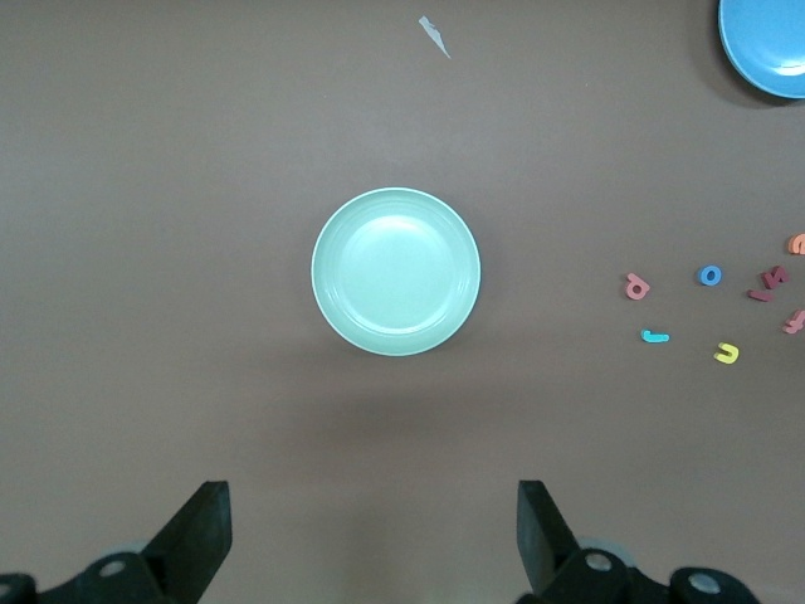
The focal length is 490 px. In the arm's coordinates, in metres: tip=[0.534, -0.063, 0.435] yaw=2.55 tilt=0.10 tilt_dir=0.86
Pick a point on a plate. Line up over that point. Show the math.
Plate: pixel (395, 269)
Going straight down, the gripper lands at: (402, 292)
Error right in the picture ≈ -0.008 m
Error up in the picture ≈ 0.027 m
Picture right, in the arm's axes = (cos(yaw), sin(yaw)) = (cos(2.55), sin(2.55)) = (-0.830, 0.558)
Picture up, in the arm's axes = (-sin(yaw), cos(yaw)) = (-0.558, -0.830)
Move = error right × picture right + error up × picture up = -0.008 × (-0.830, 0.558) + 0.027 × (-0.558, -0.830) = (-0.008, -0.027) m
Target = tip + move = (0.534, -0.063) + (-0.008, -0.027) = (0.526, -0.090) m
Distance to move = √((-0.008)² + (-0.027)²) = 0.028 m
Lined up before the move (within 0.02 m)? 0.028 ≥ 0.02, so no
